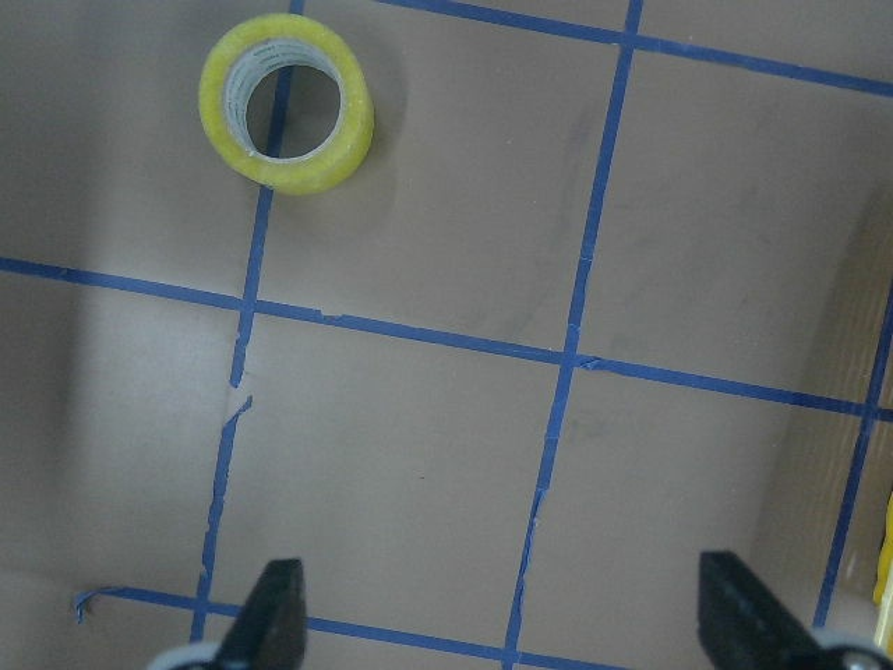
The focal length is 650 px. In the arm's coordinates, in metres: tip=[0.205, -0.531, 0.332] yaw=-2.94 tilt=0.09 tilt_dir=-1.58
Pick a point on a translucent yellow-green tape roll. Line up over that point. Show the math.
Translucent yellow-green tape roll: pixel (261, 45)
Where the gripper would land: (461, 407)
Gap right in the image: about -0.127 m
Gap up in the image: about 0.248 m
Image right, in the arm's axes = (cos(yaw), sin(yaw)) = (cos(-2.94), sin(-2.94)) = (-0.980, -0.200)
Image up, in the arm's axes = (-sin(yaw), cos(yaw)) = (0.200, -0.980)
Move = gap right * image right + gap up * image up = -0.127 * (-0.980, -0.200) + 0.248 * (0.200, -0.980) = (0.174, -0.218) m
New position = tip + move = (0.205, -0.531) + (0.174, -0.218) = (0.379, -0.749) m
Length of the move = sqrt(0.174^2 + (-0.218)^2) = 0.279 m
Lined up before the move (within 0.02 m)? 0.279 >= 0.02, so no
